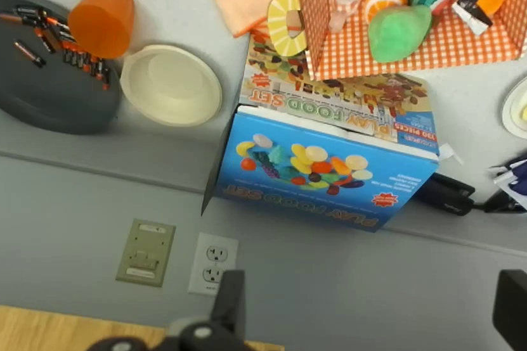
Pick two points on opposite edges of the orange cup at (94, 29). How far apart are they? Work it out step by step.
Real span ≈ 7.9 cm
Opposite edges: (70, 29), (132, 29)
Span in pixels = 132 - 70 = 62 px
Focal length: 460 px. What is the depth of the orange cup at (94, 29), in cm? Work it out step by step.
Distance = focal length · real span / span in pixels = 460 · 7.9 / 62 = 58.6 cm
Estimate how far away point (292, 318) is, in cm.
74.9
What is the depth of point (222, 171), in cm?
66.5
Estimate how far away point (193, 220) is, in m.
0.81
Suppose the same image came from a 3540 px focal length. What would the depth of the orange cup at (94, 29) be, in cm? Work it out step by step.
Distance = focal length · real span / span in pixels = 3540 · 7.9 / 62 = 451.1 cm
